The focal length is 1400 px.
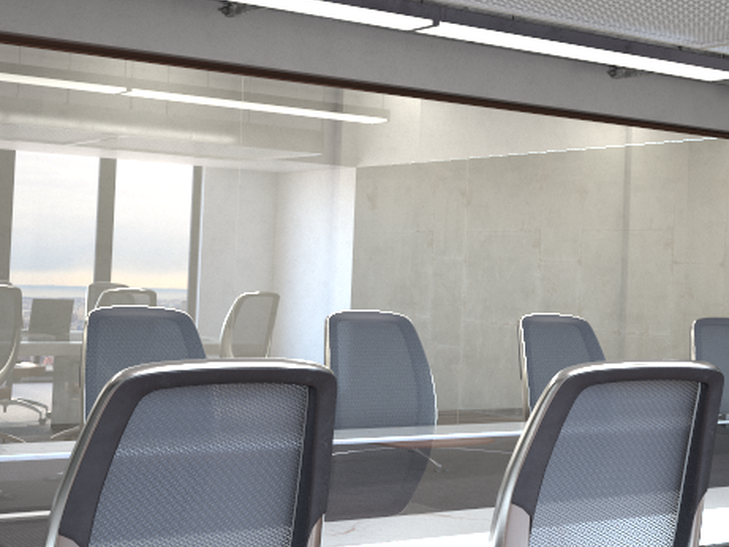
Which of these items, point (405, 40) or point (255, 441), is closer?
point (255, 441)

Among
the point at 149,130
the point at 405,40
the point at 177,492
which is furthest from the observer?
the point at 405,40

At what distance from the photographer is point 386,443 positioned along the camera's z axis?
4.72 m

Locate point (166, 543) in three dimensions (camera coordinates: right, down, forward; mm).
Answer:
(-320, 442, 2381)

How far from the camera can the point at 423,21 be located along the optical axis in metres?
6.30

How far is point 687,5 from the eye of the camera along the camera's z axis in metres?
4.90

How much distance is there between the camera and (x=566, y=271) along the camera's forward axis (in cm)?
917

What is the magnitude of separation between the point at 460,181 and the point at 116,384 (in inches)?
261

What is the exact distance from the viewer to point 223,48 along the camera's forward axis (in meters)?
7.73

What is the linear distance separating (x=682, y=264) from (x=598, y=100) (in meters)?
1.42

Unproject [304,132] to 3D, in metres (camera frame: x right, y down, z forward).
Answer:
(-0.34, -0.81, 8.13)

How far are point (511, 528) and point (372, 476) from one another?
1.34m

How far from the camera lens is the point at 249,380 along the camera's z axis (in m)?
2.23

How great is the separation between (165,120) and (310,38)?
96 centimetres

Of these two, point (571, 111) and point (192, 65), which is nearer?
point (192, 65)

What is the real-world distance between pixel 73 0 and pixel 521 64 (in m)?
2.87

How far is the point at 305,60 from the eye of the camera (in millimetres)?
7989

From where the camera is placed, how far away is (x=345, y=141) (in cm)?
828

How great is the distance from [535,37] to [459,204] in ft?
7.19

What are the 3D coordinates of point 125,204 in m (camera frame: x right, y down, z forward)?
(-1.24, -0.37, 7.59)

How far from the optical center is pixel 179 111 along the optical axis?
7736 mm

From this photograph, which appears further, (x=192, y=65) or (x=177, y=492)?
(x=192, y=65)

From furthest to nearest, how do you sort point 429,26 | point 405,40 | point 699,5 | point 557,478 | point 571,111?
point 571,111 → point 405,40 → point 429,26 → point 699,5 → point 557,478
